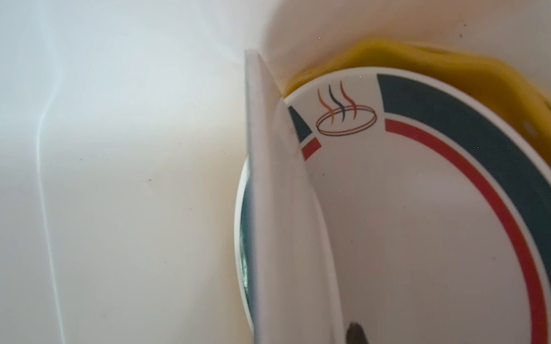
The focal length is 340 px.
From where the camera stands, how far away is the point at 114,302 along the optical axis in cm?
19.0

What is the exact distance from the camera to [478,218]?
0.114 m

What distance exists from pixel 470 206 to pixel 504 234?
0.045ft

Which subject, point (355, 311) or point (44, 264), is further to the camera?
point (44, 264)

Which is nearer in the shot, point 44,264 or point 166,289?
point 44,264

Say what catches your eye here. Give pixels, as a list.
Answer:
- red-ringed plate [439, 250]
- tilted white dark-rimmed lettered plate [284, 250]

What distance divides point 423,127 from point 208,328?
0.166m

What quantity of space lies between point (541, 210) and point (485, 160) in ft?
0.072

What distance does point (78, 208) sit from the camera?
185 millimetres

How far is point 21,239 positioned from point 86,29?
0.110 m

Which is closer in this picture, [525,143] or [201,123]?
[525,143]

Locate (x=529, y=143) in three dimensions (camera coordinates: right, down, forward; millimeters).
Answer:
(82, -8, 98)

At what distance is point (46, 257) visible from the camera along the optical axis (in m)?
0.179

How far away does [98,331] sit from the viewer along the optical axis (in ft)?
0.608

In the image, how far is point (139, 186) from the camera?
0.198m

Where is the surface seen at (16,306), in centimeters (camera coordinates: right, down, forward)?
(-11.3, 5.5, 17.3)

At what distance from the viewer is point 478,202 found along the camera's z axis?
113 millimetres

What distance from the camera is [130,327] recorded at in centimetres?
19.2
